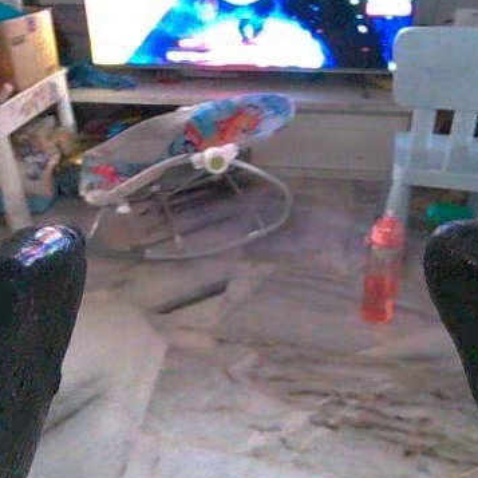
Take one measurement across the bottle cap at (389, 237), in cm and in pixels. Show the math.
Physical size ≈ 7.3 cm
Edge pixels: (375, 223), (398, 246)
Size in the image = √((398 - 375)² + (246 - 223)²) = 33 px
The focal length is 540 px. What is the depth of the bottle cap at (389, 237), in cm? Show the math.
Depth = focal length × physical size / size in the image = 540 × 7.3 / 33 = 119.5 cm
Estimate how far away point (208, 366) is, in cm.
119.6
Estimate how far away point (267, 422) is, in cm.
105.8
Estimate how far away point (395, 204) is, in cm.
143.7
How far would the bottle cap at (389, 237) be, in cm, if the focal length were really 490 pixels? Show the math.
Depth = focal length × physical size / size in the image = 490 × 7.3 / 33 = 108.4 cm
